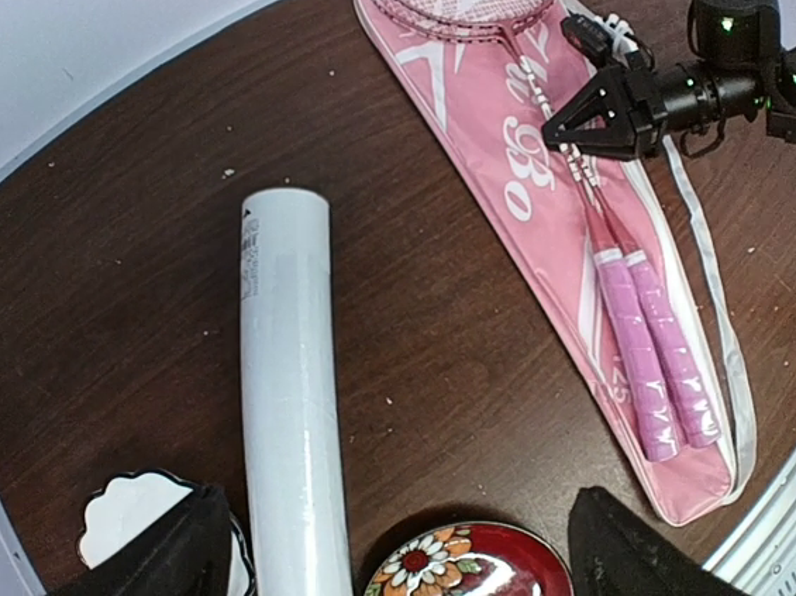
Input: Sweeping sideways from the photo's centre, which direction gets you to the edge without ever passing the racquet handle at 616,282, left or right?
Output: Left.
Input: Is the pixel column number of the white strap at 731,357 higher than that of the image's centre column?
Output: Yes.
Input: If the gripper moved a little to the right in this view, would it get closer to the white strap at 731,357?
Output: Yes.
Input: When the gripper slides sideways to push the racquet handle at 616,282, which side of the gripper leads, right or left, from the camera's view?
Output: Right.
